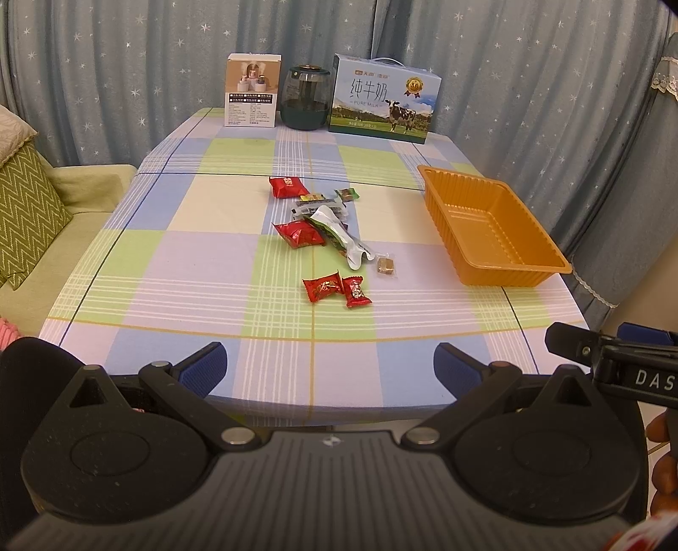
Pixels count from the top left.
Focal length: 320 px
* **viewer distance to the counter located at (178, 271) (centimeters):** 38.0
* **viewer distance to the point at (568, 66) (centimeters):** 77.5
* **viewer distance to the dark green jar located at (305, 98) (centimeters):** 71.7
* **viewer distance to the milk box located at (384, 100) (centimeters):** 73.2
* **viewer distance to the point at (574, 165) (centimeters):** 100.2
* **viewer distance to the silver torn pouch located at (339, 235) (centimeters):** 43.4
